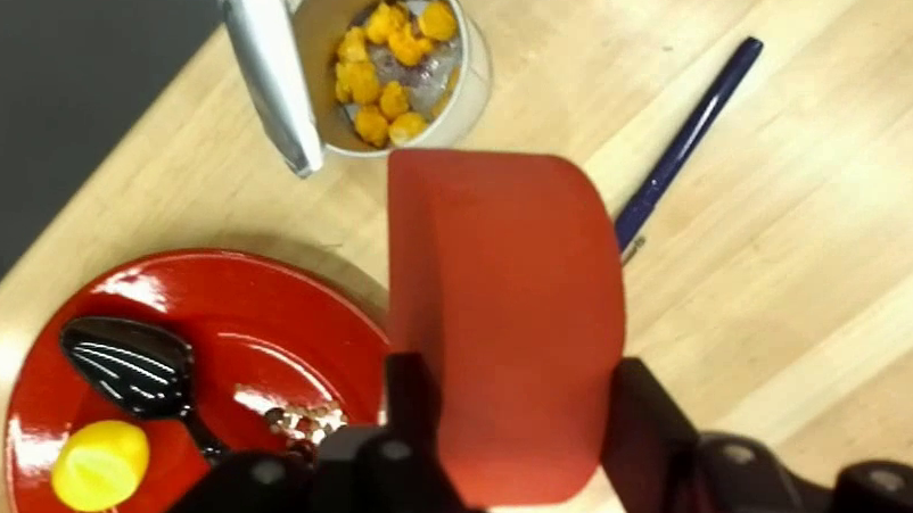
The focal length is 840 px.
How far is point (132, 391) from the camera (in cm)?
45.9
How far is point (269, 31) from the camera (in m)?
0.34
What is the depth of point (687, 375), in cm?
40.6
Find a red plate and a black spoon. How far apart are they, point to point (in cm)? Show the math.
Red plate: at (278, 290), depth ~ 43.4 cm
Black spoon: at (128, 365), depth ~ 45.2 cm
Offset in the image plane ~ 9.2 cm
Depth offset = 45.2 - 43.4 = 1.8 cm
Straight-line distance = sqrt(offset in the image plane**2 + depth offset**2) = sqrt(9.2**2 + 1.8**2) = 9.4 cm
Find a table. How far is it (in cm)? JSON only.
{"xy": [890, 251], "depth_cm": 37.4}
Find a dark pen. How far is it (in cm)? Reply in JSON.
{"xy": [685, 143], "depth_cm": 38.3}
